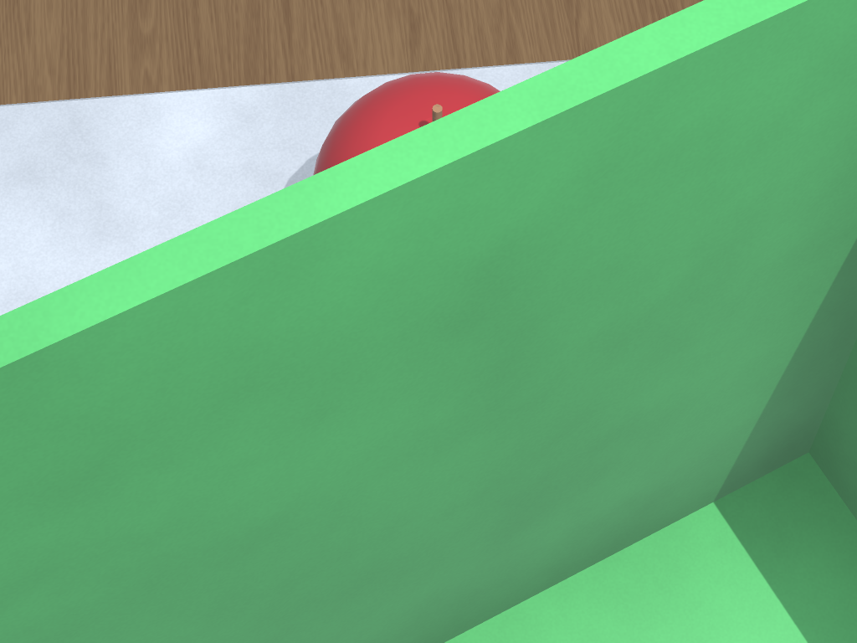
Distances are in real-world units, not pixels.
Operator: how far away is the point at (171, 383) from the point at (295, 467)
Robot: 2in.
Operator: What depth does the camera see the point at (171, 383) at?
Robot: 12in.
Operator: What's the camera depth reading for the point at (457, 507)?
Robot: 16in.
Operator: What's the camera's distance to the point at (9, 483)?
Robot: 12in.
